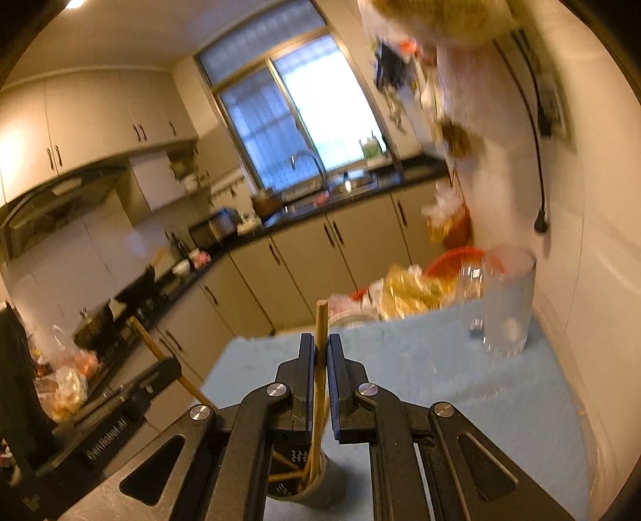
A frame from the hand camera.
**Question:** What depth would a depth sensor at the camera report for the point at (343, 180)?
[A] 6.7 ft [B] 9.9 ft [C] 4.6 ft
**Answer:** [C] 4.6 ft

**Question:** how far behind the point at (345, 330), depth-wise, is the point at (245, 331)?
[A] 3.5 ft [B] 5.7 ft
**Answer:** [A] 3.5 ft

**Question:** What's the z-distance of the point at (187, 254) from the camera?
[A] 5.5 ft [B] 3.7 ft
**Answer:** [A] 5.5 ft

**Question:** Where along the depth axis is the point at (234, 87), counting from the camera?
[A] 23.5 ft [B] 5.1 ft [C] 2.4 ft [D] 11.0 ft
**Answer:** [B] 5.1 ft

